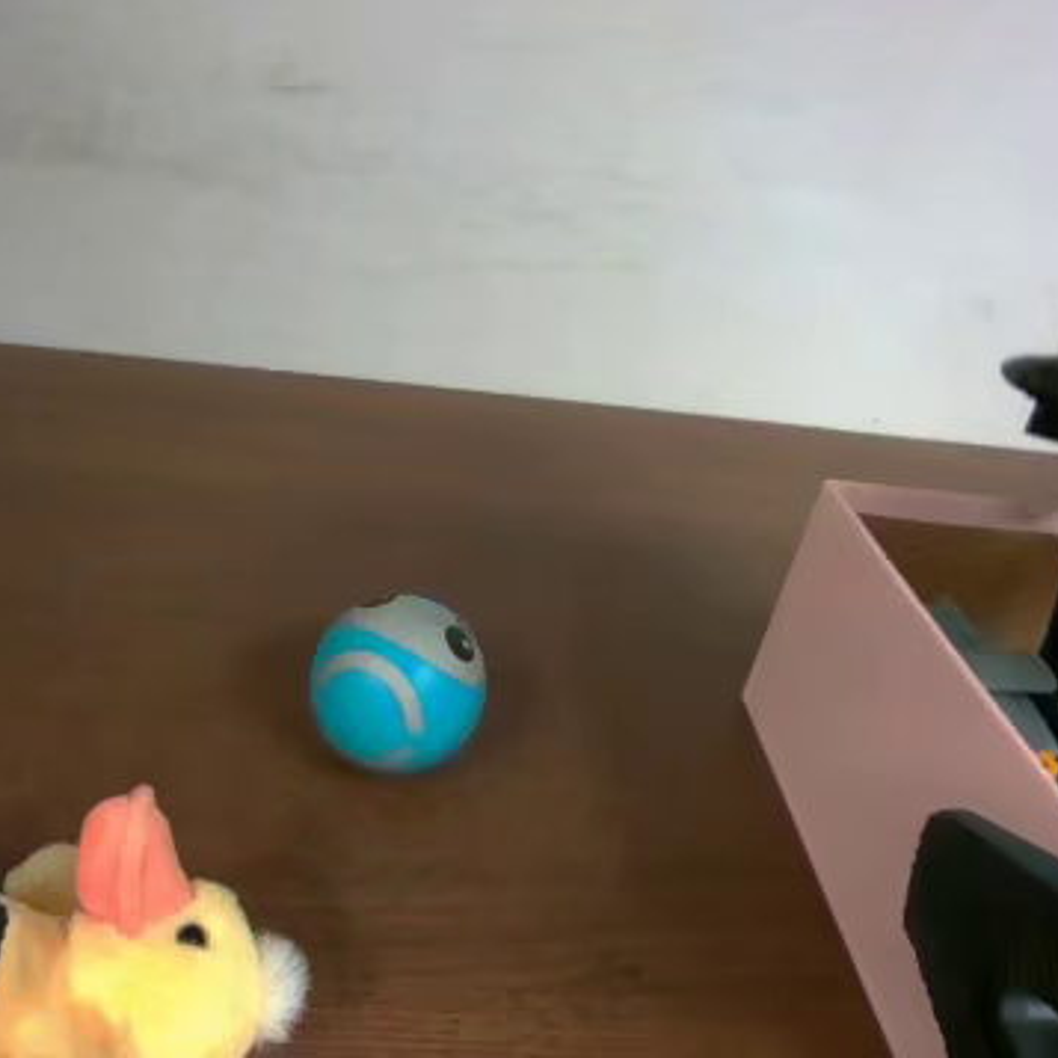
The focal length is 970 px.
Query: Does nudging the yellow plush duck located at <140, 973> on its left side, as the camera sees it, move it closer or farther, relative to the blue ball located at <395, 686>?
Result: closer
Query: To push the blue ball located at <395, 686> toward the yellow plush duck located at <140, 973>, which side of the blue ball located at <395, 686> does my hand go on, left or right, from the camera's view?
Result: right
